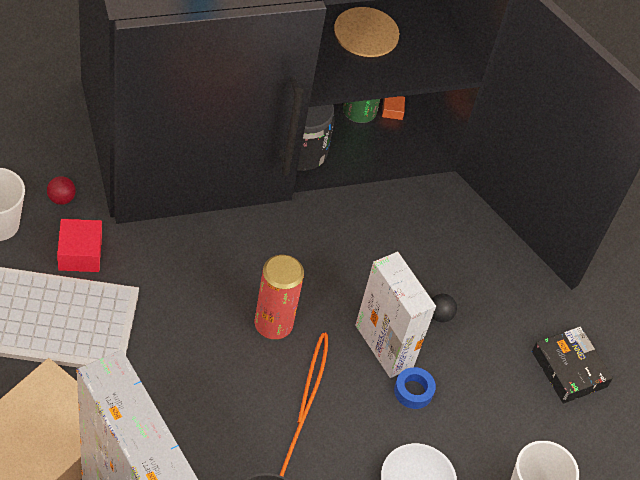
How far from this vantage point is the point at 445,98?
1.965 m

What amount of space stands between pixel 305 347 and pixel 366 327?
3.42 inches

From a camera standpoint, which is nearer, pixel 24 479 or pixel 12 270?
pixel 24 479

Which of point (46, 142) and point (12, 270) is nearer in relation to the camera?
point (12, 270)

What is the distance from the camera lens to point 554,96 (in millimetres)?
1715

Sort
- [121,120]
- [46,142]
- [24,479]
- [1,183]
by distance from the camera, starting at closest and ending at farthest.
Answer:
[24,479]
[121,120]
[1,183]
[46,142]

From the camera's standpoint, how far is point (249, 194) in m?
1.873

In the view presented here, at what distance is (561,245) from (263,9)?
22.40 inches

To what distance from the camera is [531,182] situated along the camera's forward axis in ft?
6.043

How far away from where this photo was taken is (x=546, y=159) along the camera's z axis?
179.0 centimetres

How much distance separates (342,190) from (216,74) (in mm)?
363

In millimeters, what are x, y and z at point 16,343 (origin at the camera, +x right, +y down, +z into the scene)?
(-395, 135, 1707)

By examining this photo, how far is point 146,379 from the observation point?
1716 mm

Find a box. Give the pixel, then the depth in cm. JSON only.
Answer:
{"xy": [572, 364], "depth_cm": 178.0}

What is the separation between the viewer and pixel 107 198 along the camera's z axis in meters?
1.858

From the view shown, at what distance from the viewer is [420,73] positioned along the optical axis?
1.816 metres

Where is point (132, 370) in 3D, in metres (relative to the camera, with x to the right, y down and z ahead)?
(-0.200, 0.139, 1.400)

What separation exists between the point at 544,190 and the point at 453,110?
0.203 meters
